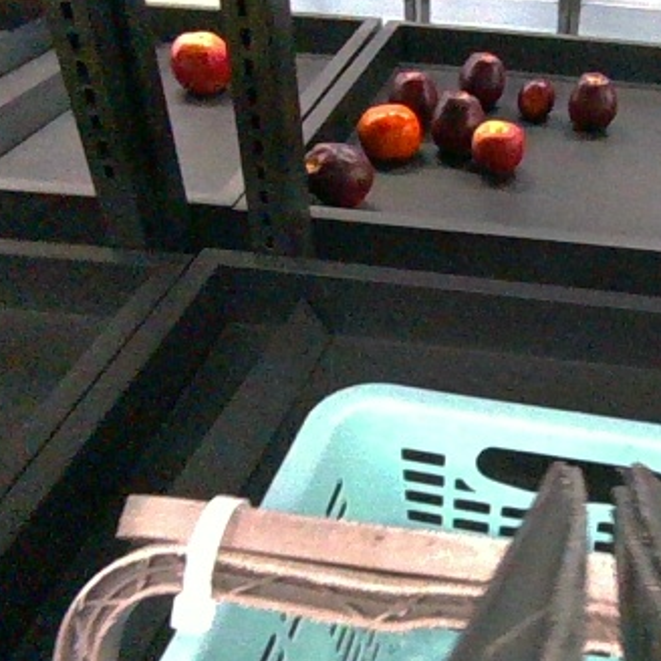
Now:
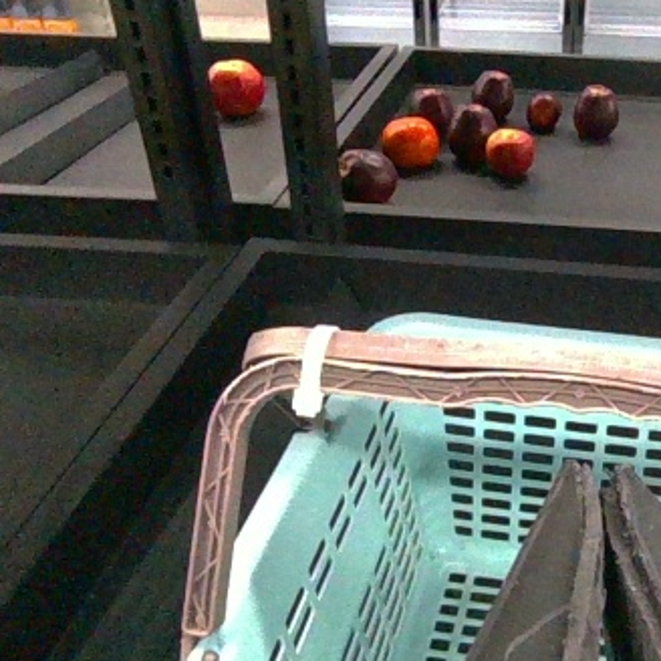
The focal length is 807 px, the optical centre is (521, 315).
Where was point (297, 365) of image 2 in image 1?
[180, 561]
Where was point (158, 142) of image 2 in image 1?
[96, 138]
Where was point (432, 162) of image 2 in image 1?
[413, 153]
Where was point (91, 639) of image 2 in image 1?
out of view
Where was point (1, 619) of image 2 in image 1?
out of view
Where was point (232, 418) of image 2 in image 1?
[92, 626]
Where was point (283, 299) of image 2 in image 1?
[238, 319]
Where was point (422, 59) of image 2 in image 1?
[407, 35]
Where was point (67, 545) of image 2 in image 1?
out of view
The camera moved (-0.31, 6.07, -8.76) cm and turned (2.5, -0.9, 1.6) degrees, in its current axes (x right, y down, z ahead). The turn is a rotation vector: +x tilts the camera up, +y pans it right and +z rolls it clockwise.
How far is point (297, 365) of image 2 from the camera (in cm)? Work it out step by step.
Match in image 1: (180, 561)
Lens distortion: small
Without the rotation = (180, 561) rotated by (-2.5, 0.9, -1.6) degrees = (198, 608)
Parallax in y = 608 - 365 = 243 px
Pixels from centre = 608 - 315 = 293 px
Depth = (focal length * move down - pixels from centre * move ahead) / parallax = (807 * 6.07 - 293 * (-8.76)) / 243 = (4898.49 - (-2566.68)) / 243 = 7465.17 / 243 = 30.7 cm
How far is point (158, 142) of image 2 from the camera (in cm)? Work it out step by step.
Match in image 1: (96, 138)
Lens distortion: small
Without the rotation = (96, 138) rotated by (-2.5, 0.9, -1.6) degrees = (111, 187)
Parallax in x = 111 - 158 = -47 px
Pixels from centre = 111 - 521 = -410 px
Depth = (focal length * move right - pixels from centre * move ahead) / parallax = (807 * (-0.31) - (-410) * (-8.76)) / (-47) = (-250.17 - 3591.6) / (-47) = -3841.77 / (-47) = 81.7 cm
